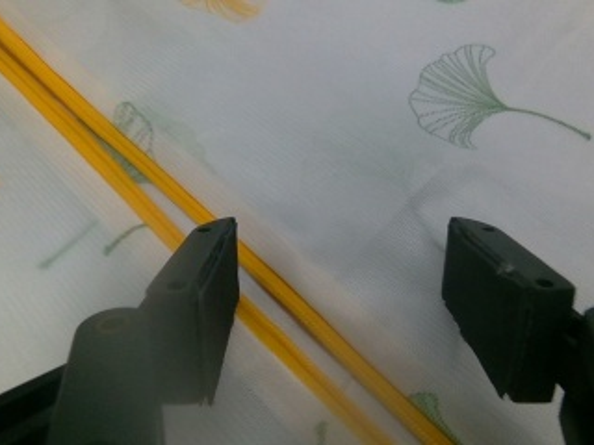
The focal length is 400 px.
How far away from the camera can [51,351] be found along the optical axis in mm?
101

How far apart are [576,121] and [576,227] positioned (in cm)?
4.2

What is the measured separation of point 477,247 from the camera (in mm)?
79

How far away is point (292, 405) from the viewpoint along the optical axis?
0.097 metres

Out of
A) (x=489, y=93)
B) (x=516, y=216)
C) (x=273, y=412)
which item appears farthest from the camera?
(x=489, y=93)

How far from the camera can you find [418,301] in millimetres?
107

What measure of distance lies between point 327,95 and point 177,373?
0.104m

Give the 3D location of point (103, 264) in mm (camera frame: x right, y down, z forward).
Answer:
(-54, 12, 113)

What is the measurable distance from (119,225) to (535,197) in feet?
0.410

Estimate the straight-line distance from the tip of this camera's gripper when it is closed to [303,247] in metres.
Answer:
0.010

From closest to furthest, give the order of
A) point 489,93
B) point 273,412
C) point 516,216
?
point 273,412, point 516,216, point 489,93

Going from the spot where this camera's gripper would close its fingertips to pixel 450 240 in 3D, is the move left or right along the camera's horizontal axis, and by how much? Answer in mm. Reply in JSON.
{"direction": "right", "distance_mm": 22}

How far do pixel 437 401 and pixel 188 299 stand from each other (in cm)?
6.8

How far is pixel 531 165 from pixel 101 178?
135mm

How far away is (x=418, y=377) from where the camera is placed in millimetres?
99

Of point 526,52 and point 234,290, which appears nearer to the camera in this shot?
point 234,290

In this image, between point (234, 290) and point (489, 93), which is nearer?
point (234, 290)

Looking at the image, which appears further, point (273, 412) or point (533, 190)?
point (533, 190)

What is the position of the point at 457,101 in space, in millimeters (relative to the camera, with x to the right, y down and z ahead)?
(56, -42, 138)

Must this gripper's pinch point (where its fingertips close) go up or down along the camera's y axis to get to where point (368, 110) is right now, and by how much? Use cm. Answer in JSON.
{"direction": "up", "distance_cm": 4.6}

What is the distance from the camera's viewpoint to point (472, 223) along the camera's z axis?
8.7cm

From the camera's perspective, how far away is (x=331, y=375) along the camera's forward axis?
100mm

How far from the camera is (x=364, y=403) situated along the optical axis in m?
0.098

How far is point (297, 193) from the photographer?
0.122 metres

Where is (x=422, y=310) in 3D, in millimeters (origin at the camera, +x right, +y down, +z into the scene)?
(33, 23, 106)

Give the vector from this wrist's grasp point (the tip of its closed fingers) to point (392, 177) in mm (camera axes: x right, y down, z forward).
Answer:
(18, -23, 12)
